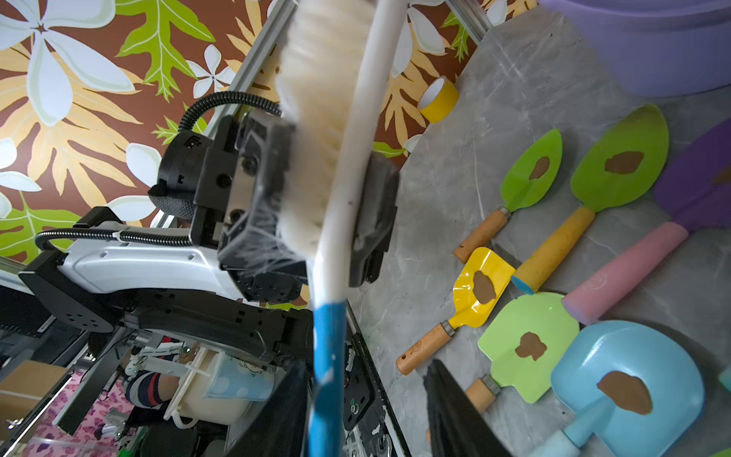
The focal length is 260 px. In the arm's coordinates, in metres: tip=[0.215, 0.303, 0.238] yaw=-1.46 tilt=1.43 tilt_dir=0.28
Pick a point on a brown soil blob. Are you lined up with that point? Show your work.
Brown soil blob: pixel (620, 386)
Spot straight below the gripper: below the picture
Gap right in the picture ~ 0.038 m
Gap up in the picture ~ 0.041 m
Picture right, in the arm's axes = (cos(yaw), sin(yaw)) = (cos(-1.46), sin(-1.46)) = (0.111, -0.994)
Picture up, in the arm's axes = (-sin(yaw), cos(yaw)) = (0.994, 0.111)
Move = gap right * picture right + gap up * picture up = 0.038 * (0.111, -0.994) + 0.041 * (0.994, 0.111) = (0.045, -0.033) m
New position = tip + move = (0.215, 0.303) + (0.045, -0.033) = (0.260, 0.270) m
Length of the move = sqrt(0.045**2 + (-0.033)**2) = 0.056 m
Lined up (within 0.02 m)? 0.056 >= 0.02, so no
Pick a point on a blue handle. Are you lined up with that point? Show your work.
Blue handle: pixel (326, 419)
Spot straight below the gripper: below the picture
Gap right in the picture ~ 0.007 m
Gap up in the picture ~ -0.019 m, ignoring height (the point only appears above the landing spot because of the viewpoint)
Picture right, in the arm's axes = (cos(yaw), sin(yaw)) = (cos(-1.46), sin(-1.46)) = (0.111, -0.994)
Picture up, in the arm's axes = (-sin(yaw), cos(yaw)) = (0.994, 0.111)
Move = gap right * picture right + gap up * picture up = 0.007 * (0.111, -0.994) + (-0.019) * (0.994, 0.111) = (-0.018, -0.009) m
New position = tip + move = (0.215, 0.303) + (-0.018, -0.009) = (0.197, 0.294) m
Length of the move = sqrt((-0.018)**2 + (-0.009)**2) = 0.02012 m
Lined up (within 0.02 m)? 0.02012 >= 0.02, so no
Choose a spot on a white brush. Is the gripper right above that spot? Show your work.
White brush: pixel (339, 51)
Spot straight below the gripper: below the picture
Gap right in the picture ~ 0.064 m
Gap up in the picture ~ 0.044 m
Picture right, in the arm's axes = (cos(yaw), sin(yaw)) = (cos(-1.46), sin(-1.46)) = (0.111, -0.994)
Picture up, in the arm's axes = (-sin(yaw), cos(yaw)) = (0.994, 0.111)
Move = gap right * picture right + gap up * picture up = 0.064 * (0.111, -0.994) + 0.044 * (0.994, 0.111) = (0.051, -0.059) m
New position = tip + move = (0.215, 0.303) + (0.051, -0.059) = (0.266, 0.244) m
Length of the move = sqrt(0.051**2 + (-0.059)**2) = 0.078 m
Lined up (within 0.02 m)? 0.078 >= 0.02, so no
